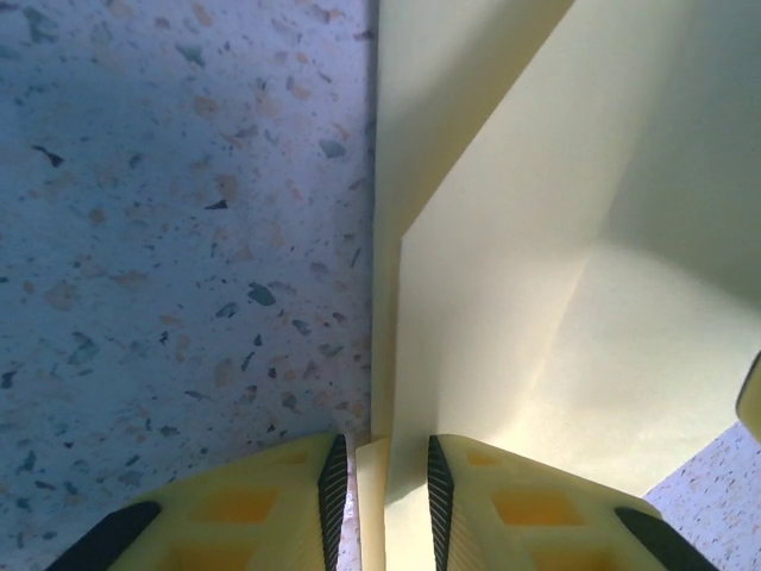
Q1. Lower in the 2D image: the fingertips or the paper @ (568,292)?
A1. In the 2D image, the fingertips appear lower than the paper @ (568,292).

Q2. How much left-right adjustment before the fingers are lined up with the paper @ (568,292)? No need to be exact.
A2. About 0.04 metres to the right, I think.

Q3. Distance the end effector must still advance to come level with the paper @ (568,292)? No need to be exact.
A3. 0.03 metres in the pointing direction.

